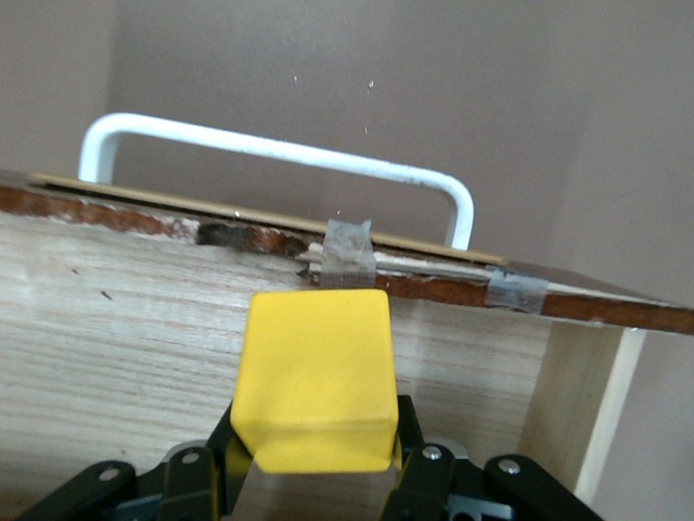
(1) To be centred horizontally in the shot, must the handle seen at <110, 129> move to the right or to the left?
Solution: right
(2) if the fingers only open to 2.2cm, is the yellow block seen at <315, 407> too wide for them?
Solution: yes
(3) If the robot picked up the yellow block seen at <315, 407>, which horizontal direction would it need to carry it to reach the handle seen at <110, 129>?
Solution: left
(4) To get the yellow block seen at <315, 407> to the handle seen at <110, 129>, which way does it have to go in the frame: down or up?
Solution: up
